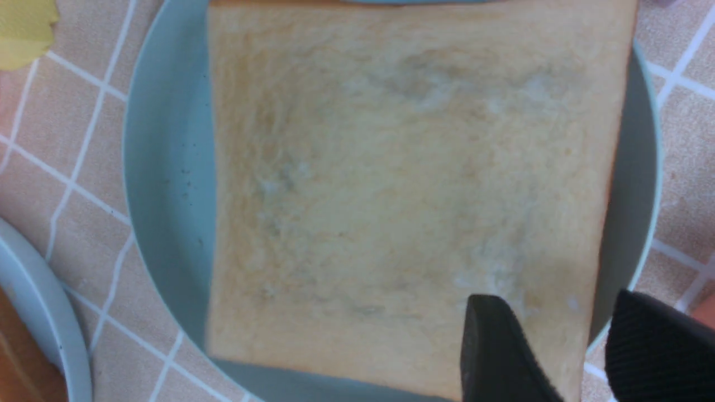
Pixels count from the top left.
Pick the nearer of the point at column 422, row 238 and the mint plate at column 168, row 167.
point at column 422, row 238
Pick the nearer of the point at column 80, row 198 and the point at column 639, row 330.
point at column 639, row 330
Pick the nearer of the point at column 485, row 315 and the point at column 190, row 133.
point at column 485, row 315
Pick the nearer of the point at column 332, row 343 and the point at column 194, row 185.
point at column 332, row 343
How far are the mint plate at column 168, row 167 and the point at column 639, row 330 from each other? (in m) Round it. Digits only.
0.19
